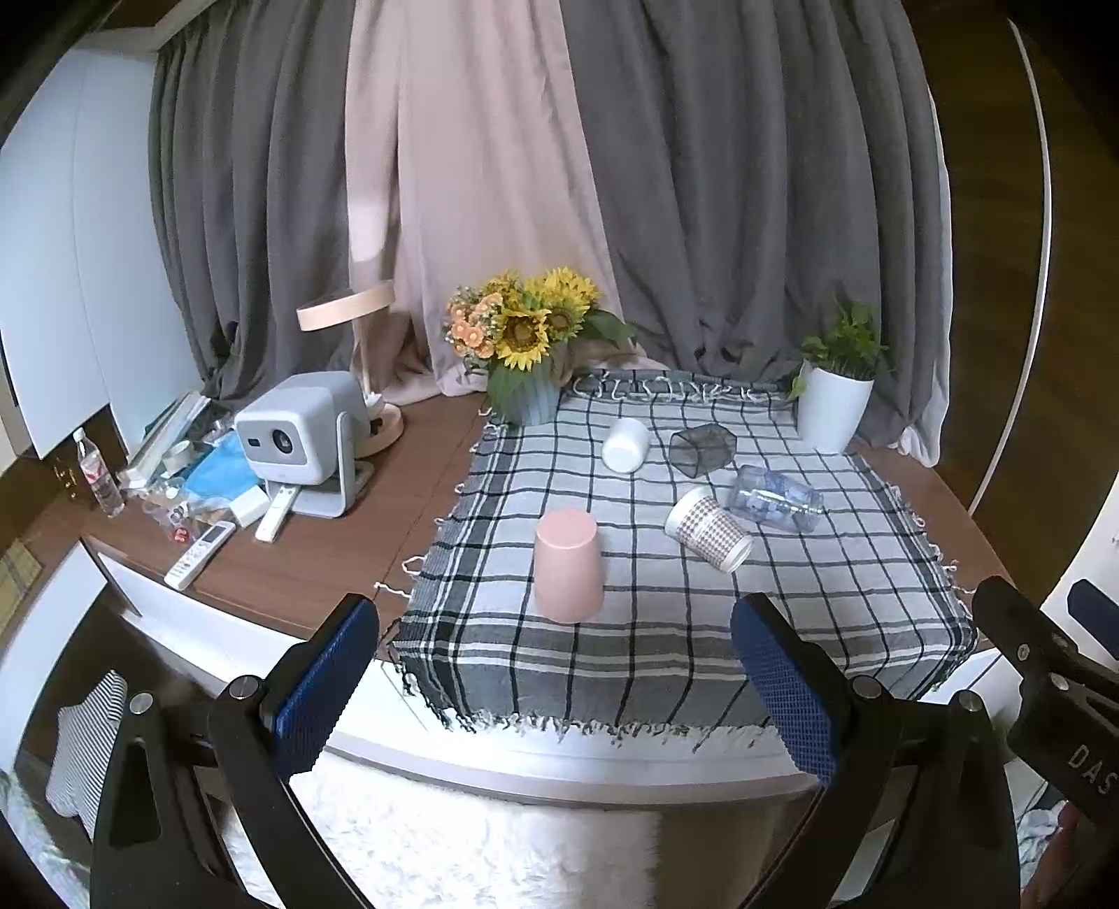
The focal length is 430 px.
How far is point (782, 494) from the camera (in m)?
0.495
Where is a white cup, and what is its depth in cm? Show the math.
Location: (627, 443)
Edge pixels: (614, 471), (639, 420)
Size in the image = √((639 - 614)² + (471 - 420)²) = 57 px
Physical size ≈ 8.8 cm
Depth = focal length · physical size / size in the image = 430 · 8.8 / 57 = 66.4 cm
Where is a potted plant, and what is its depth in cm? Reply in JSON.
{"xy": [833, 386], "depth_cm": 60.0}
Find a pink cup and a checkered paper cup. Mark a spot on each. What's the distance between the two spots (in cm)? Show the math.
Pink cup: at (568, 575), depth ≈ 39.4 cm
Checkered paper cup: at (697, 522), depth ≈ 47.2 cm
Difference across the image ≈ 15.5 cm
Depth difference = 47.2 - 39.4 = 7.8 cm
Total distance = √(difference across the image² + depth difference²) = √(15.5² + 7.8²) = 17.4 cm
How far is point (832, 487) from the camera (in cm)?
59.1
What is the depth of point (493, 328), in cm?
59.5
